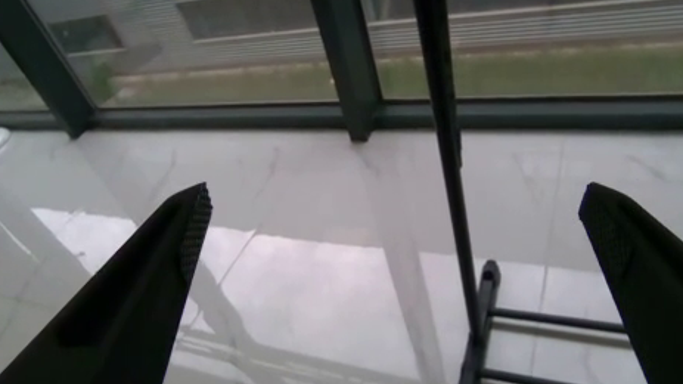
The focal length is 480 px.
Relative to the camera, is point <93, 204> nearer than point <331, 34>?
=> No.
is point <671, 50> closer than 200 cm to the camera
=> Yes.
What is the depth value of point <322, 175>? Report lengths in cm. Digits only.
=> 114.4
